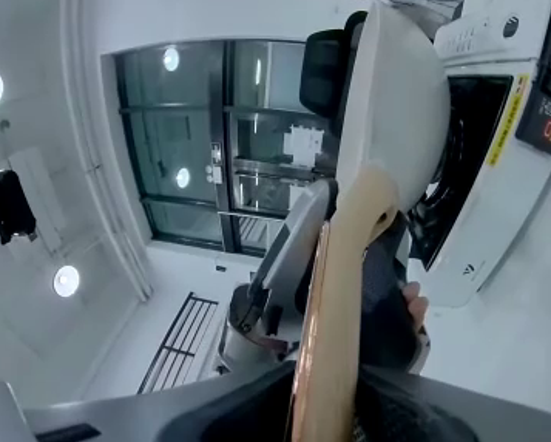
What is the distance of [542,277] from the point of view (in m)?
0.116

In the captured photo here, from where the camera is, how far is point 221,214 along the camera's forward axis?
161.30 inches

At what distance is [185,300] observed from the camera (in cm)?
483.1

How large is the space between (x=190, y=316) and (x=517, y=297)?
5201 millimetres

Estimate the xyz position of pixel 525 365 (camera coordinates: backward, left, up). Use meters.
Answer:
(-0.106, -0.212, -0.123)

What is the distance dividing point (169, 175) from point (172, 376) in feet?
11.390

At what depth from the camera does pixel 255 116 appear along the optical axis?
3159mm

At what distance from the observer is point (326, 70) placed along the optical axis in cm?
86.1

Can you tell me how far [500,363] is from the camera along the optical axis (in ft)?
0.448

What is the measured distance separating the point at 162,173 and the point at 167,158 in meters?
0.335

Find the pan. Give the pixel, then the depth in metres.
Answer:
(394,84), 0.141 metres

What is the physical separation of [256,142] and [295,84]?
37.71 inches

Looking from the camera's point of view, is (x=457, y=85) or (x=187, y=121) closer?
(x=457, y=85)

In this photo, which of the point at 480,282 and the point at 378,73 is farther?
the point at 480,282

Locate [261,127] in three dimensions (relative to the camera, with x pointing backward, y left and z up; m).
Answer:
(-3.217, 0.217, 1.291)

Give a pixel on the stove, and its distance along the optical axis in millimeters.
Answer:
(517, 130), 114 millimeters

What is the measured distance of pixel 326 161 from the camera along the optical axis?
3.234 m

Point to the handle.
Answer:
[324, 362]

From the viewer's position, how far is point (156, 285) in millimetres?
5188
